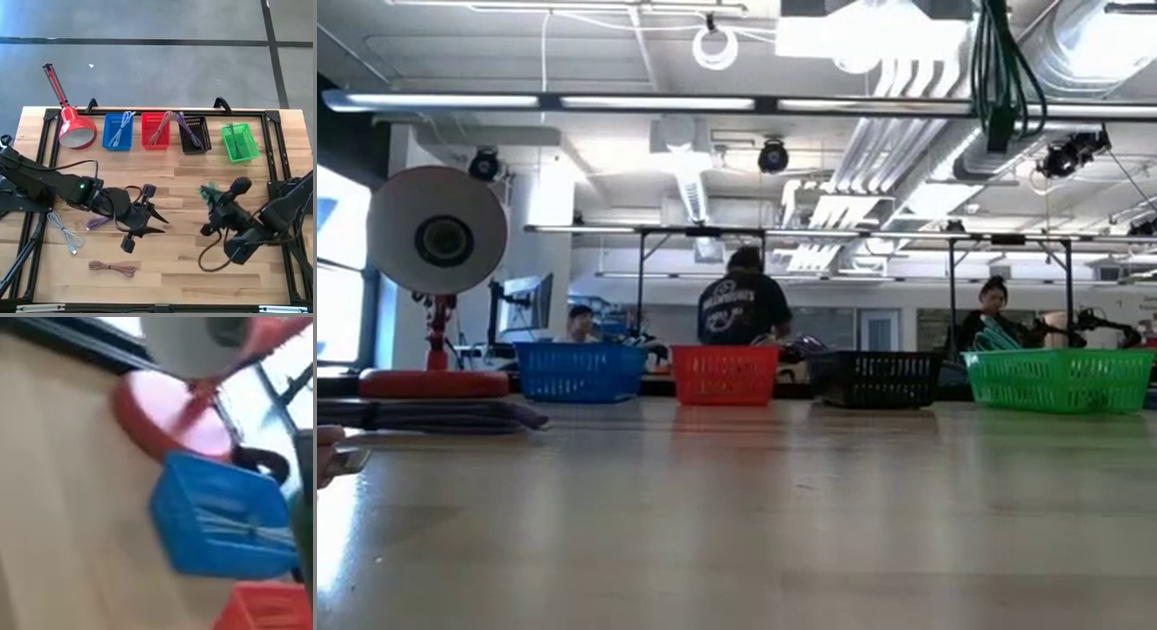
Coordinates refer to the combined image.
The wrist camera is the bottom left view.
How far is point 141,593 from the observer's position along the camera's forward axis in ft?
1.624

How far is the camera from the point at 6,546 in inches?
18.02

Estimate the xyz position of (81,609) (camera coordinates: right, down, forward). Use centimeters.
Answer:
(-5.2, 10.0, 45.1)

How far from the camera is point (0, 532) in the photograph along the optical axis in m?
0.466

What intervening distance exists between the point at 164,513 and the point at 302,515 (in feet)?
1.616

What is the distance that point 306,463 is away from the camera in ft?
0.215

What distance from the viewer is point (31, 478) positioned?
528 mm

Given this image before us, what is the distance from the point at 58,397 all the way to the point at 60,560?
0.215 meters

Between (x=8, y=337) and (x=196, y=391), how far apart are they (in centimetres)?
19.3

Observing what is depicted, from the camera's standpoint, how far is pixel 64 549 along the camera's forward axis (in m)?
0.487

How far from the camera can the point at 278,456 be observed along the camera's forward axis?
74.6 centimetres

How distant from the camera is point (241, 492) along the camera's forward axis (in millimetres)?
631

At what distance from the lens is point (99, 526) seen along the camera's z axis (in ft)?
1.731

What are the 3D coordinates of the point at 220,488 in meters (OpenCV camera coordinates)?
(0.067, 0.015, 0.616)

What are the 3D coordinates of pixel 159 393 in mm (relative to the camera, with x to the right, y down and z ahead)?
(7, -90, 700)

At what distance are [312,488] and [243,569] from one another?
505 mm

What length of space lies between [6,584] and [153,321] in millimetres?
275
